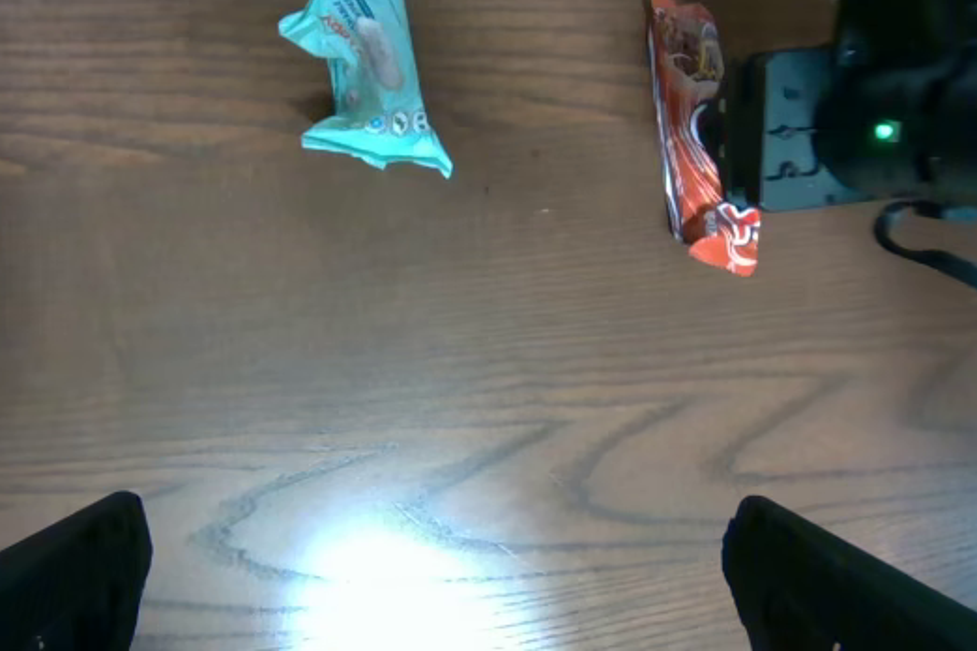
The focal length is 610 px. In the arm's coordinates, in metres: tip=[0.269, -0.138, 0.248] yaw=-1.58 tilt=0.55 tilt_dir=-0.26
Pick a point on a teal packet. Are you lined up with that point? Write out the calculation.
Teal packet: pixel (350, 23)
Going straight down, the gripper lands at: (362, 406)
Error right in the image: about -0.012 m
Error up in the image: about 0.202 m
Image right, in the arm's axes = (cos(yaw), sin(yaw)) = (cos(-1.58), sin(-1.58)) = (-0.009, -1.000)
Image up, in the arm's axes = (-sin(yaw), cos(yaw)) = (1.000, -0.009)
Move = error right * image right + error up * image up = -0.012 * (-0.009, -1.000) + 0.202 * (1.000, -0.009) = (0.202, 0.010) m
New position = tip + move = (0.269, -0.138) + (0.202, 0.010) = (0.471, -0.128) m
Distance to move = sqrt(0.202^2 + 0.010^2) = 0.202 m
Lined up (within 0.02 m)? 0.202 >= 0.02, so no
